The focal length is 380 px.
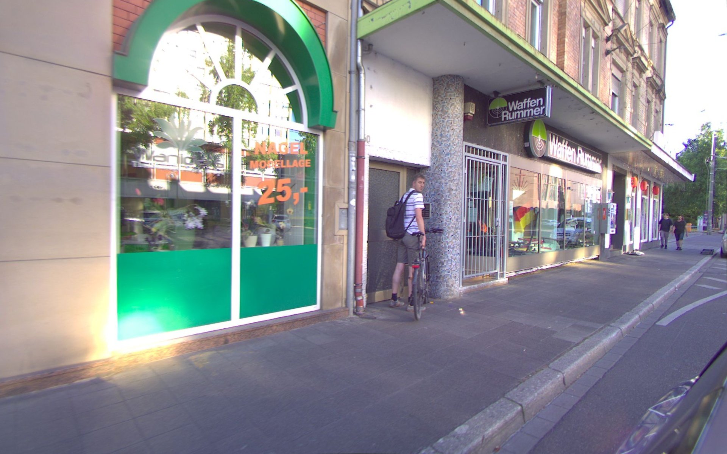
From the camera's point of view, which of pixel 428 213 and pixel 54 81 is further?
pixel 428 213

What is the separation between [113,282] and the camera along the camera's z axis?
3.34m

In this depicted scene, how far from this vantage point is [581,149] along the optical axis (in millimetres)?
10548

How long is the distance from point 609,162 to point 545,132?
6426 millimetres

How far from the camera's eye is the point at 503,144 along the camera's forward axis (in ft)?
25.4

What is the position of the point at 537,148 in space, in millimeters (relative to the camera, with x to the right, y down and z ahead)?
(4049, -1628, 8510)

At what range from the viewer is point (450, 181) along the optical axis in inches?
250

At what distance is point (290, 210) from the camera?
17.1ft

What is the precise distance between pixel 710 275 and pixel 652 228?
34.4ft

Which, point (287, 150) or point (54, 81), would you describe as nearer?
point (54, 81)

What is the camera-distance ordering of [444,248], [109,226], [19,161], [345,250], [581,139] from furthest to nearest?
[581,139] → [444,248] → [345,250] → [109,226] → [19,161]

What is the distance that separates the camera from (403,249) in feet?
18.6

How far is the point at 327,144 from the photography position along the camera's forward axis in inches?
192

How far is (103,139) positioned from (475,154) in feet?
19.0

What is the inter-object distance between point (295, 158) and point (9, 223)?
8.78 feet

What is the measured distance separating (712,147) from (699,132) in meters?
2.79

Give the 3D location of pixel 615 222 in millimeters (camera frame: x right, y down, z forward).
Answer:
(10748, -3, 15716)

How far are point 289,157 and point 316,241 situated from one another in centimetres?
122

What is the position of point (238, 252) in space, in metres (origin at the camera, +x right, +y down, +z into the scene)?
(-1.33, 0.32, 4.14)

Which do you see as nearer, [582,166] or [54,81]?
[54,81]

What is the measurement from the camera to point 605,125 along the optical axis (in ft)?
31.8

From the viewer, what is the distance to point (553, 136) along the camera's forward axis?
921 centimetres

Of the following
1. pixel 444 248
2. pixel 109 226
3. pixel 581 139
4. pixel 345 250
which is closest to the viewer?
pixel 109 226
